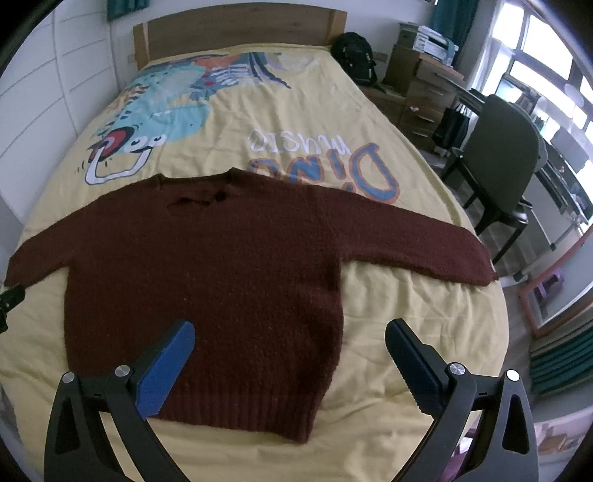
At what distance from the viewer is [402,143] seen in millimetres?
662

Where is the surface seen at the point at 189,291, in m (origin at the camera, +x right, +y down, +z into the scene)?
(-0.156, 0.058, 0.322)

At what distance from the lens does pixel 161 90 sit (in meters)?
0.804

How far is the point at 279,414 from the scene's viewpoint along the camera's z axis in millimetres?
248

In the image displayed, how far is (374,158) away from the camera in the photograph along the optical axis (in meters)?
0.564

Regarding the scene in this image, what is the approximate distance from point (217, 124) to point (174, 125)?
0.542ft

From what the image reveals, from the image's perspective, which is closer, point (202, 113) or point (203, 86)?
point (202, 113)

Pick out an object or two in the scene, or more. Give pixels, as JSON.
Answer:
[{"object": "black backpack", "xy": [355, 55]}, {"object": "dark chair", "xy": [508, 159]}]

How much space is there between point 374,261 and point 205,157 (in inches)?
17.69

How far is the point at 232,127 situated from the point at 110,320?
579mm

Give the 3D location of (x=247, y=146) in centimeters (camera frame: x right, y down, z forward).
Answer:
(-11.5, -27.5, 53.2)

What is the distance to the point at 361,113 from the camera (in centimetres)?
75.7

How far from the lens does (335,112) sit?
0.724 metres

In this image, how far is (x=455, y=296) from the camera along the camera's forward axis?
357mm

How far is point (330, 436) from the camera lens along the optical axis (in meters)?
0.230

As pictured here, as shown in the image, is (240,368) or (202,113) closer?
(240,368)

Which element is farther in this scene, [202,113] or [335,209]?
[202,113]

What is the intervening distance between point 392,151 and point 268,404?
2.314 ft
